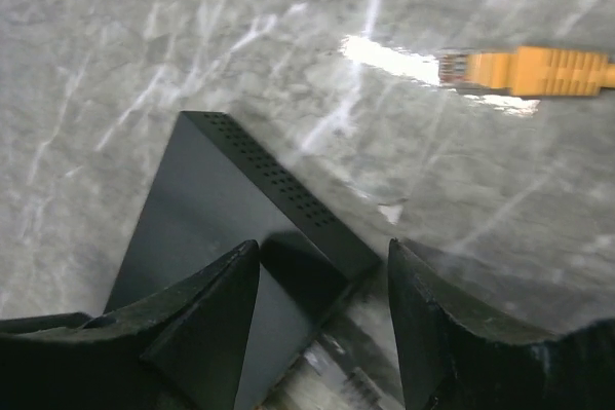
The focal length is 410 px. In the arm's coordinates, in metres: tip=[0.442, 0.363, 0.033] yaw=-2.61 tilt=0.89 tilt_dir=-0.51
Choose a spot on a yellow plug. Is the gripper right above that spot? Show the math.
Yellow plug: at (493, 68)
Spot straight below the gripper: (321, 250)
Offset right in the picture ~ 0.057 m
Offset up in the picture ~ 0.061 m
Picture right, in the arm's axes = (cos(yaw), sin(yaw)) = (cos(-2.61), sin(-2.61)) = (-0.862, -0.507)
Picture up, in the arm's axes = (-sin(yaw), cos(yaw)) = (0.507, -0.862)
Move = offset right * picture right + offset up * picture up = 0.057 * (-0.862, -0.507) + 0.061 * (0.507, -0.862) = (-0.018, -0.081) m
Target = tip + move = (0.442, 0.363) + (-0.018, -0.081) = (0.424, 0.282) m
Distance to move = sqrt((-0.018)**2 + (-0.081)**2) = 0.083 m
Lined up (within 0.02 m)? 0.083 >= 0.02, so no
